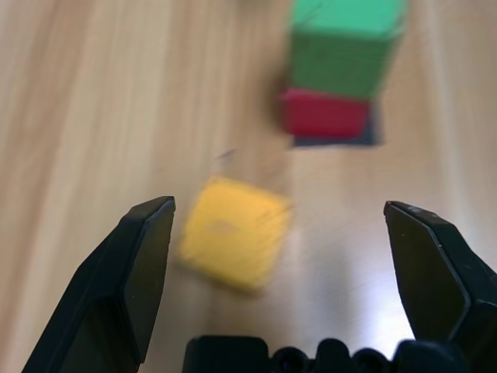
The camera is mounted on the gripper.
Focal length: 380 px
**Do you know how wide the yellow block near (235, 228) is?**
39mm.

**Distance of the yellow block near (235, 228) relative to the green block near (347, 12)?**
91mm.

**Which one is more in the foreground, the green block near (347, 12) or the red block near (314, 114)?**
The green block.

